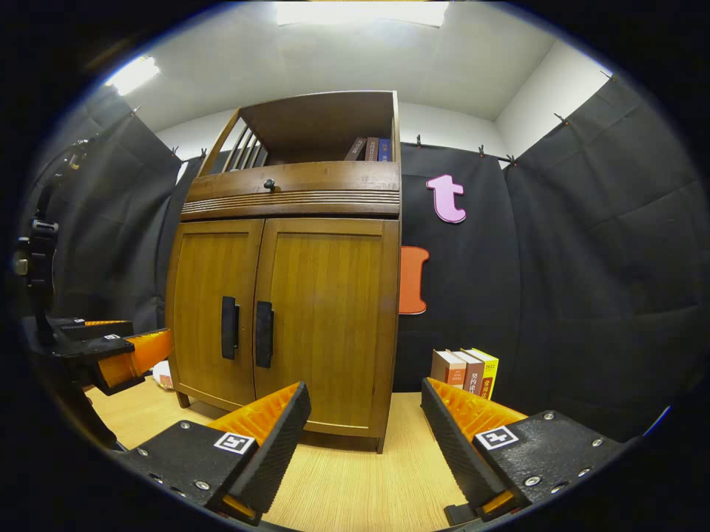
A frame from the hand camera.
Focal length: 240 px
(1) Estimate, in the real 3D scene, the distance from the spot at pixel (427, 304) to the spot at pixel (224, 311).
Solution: Straight line: 81.6 centimeters.
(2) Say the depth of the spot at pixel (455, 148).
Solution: Approximately 127.2 centimeters.
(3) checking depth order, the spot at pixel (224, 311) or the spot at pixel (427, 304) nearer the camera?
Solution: I'd say the spot at pixel (224, 311).
